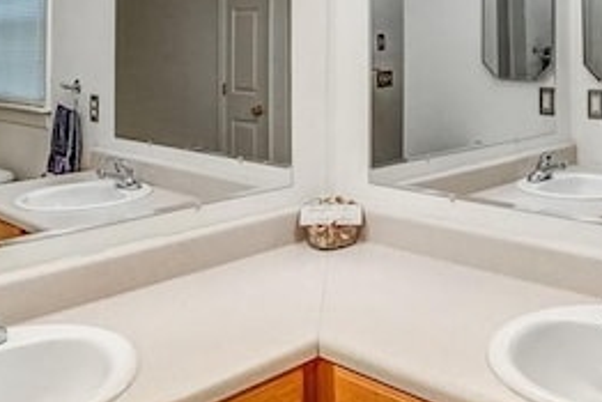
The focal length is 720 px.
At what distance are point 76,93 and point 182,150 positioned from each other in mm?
309

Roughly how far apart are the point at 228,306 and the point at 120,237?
35cm

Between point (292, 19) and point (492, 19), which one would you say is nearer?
point (492, 19)

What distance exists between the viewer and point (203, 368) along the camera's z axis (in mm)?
1399

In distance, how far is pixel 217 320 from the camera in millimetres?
1628

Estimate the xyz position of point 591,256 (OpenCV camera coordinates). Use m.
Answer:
(0.68, 0.13, 1.60)

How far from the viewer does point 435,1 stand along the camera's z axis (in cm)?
193

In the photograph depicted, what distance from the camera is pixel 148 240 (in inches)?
75.0

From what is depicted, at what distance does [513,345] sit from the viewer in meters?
1.38

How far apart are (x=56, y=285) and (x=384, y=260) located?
0.80 m

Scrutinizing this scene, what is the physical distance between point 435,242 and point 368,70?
55 cm

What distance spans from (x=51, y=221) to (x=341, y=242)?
753 millimetres

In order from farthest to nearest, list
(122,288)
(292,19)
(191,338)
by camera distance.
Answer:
(292,19) → (122,288) → (191,338)

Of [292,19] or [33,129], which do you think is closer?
[33,129]

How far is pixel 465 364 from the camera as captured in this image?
1.33 meters

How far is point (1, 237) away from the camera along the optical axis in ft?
5.56

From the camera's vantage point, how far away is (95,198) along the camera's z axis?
1.89 meters

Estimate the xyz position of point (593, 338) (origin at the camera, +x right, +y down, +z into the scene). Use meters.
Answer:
(0.61, 0.29, 1.45)

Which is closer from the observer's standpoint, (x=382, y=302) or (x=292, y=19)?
(x=382, y=302)

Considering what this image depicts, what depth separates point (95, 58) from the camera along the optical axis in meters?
1.85

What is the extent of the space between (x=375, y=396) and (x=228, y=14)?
3.77 feet

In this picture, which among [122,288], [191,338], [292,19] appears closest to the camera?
[191,338]

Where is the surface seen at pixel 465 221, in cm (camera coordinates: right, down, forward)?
(45, 6, 192)
